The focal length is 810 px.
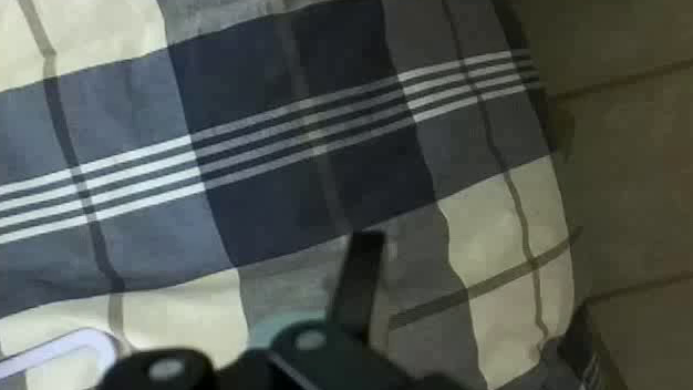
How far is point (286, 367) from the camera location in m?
0.113

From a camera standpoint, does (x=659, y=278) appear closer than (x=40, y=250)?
No

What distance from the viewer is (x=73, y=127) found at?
56.7cm

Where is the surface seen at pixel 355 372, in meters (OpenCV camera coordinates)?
(0.002, 0.024, 0.110)

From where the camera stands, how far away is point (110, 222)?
56.4cm

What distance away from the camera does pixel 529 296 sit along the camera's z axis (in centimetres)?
63.1

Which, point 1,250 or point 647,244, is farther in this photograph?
point 647,244

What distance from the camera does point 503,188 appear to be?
2.043 feet

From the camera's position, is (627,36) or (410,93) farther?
(627,36)

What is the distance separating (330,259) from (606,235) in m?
0.756

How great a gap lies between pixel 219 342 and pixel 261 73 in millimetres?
178

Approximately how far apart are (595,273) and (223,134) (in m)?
0.809

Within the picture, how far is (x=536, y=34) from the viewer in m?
1.184

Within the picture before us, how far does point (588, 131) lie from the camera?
3.883ft

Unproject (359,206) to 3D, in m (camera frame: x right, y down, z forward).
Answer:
(0.010, 0.008, 0.559)

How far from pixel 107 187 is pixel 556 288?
0.354 m

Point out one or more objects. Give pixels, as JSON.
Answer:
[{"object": "hanger", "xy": [8, 367]}]

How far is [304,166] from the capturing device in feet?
1.814
